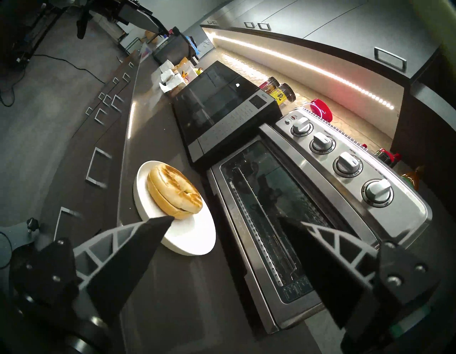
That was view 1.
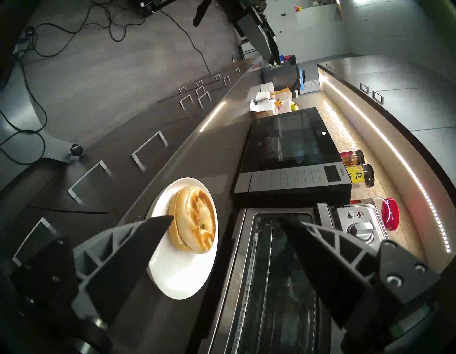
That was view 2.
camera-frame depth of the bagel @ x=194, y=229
In camera coordinates, the bagel @ x=194, y=229 has a depth of 235 millimeters.

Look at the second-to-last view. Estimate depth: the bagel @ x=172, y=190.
The estimated depth of the bagel @ x=172, y=190 from the camera is 253 millimeters.

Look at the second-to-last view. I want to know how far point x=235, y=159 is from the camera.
Relative to the camera, point x=235, y=159 sits at a depth of 455 millimeters.

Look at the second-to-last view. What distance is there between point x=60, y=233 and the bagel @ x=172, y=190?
The vector from point x=60, y=233 to the bagel @ x=172, y=190 has a length of 294 millimeters.

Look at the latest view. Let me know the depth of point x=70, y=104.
Seen from the camera, point x=70, y=104 lies at a depth of 790 millimeters.

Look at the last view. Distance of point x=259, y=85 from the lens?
The image puts point x=259, y=85 at a depth of 1304 millimeters.

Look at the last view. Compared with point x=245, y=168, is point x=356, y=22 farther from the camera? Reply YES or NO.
YES.

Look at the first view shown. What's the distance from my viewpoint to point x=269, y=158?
Point x=269, y=158 appears at a camera distance of 402 millimeters.

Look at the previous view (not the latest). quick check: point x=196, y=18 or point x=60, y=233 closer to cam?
Between point x=196, y=18 and point x=60, y=233, the one closer to the camera is point x=60, y=233.

